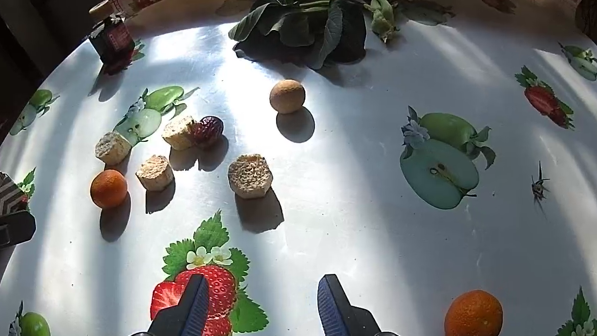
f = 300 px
Panning which way, right or left, would be sensible if you want the orange at [108, 187] centred in the shot?
A) left
B) right
A
To approach the beige cake round at [249, 173] from the side facing the orange at [108, 187], do I come in from the right or left, in the camera view?
A) left
B) right
A
